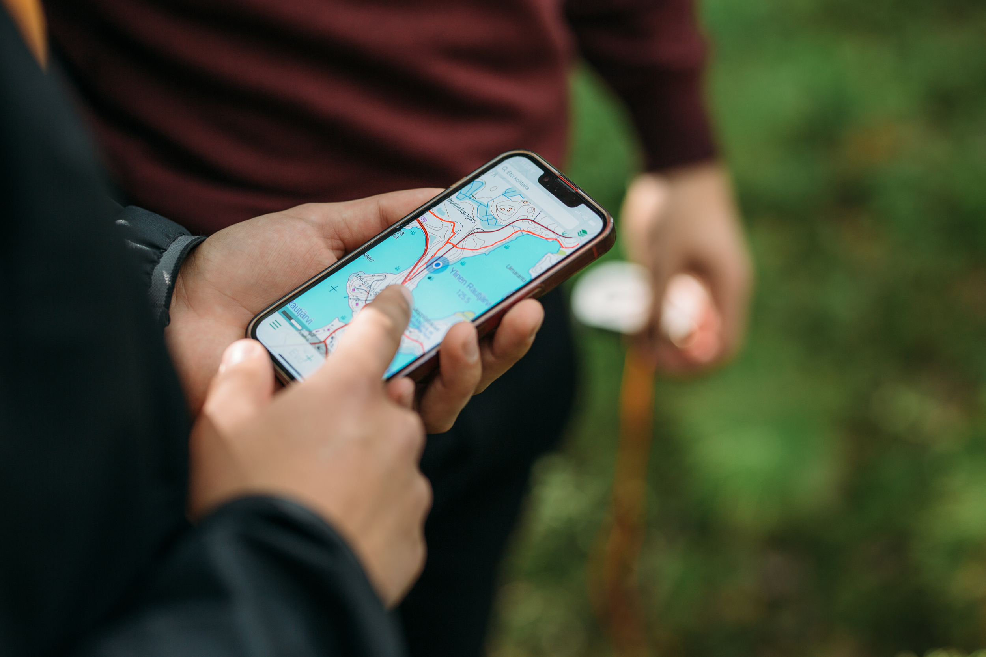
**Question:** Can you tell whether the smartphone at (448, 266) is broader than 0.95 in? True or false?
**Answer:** true

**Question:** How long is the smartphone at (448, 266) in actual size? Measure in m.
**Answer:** approximately 0.150 m

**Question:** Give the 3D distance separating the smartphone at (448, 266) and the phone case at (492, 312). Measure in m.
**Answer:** approximately 0.030 m

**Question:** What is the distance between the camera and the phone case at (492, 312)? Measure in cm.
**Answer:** approximately 36.5 cm

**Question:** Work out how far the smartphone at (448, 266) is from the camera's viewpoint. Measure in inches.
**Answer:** approximately 14.9 in

